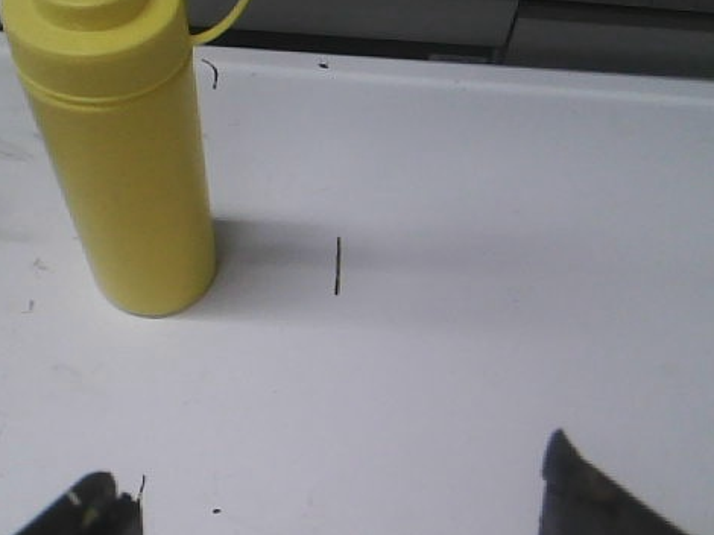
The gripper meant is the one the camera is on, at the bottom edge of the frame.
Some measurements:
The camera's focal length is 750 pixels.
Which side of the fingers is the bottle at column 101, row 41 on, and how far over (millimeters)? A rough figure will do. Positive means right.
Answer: -75
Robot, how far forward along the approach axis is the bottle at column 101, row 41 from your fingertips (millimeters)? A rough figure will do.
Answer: 158
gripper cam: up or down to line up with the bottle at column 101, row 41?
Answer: up
